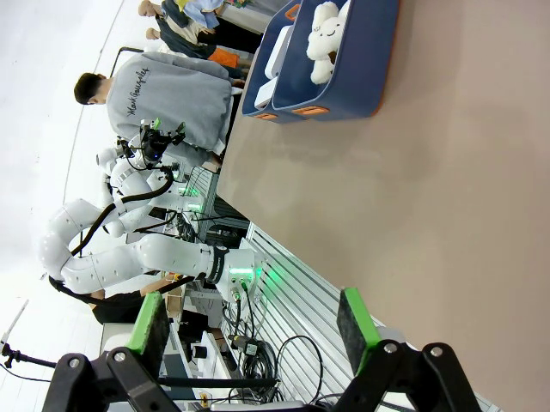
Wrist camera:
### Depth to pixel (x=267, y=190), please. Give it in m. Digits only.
0.743

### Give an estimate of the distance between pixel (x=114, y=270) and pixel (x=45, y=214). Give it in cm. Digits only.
465.7

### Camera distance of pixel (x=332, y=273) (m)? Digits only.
0.461

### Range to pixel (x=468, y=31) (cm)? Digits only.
28.3

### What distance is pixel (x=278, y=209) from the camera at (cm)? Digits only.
67.3

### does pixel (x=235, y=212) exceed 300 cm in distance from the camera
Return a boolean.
False

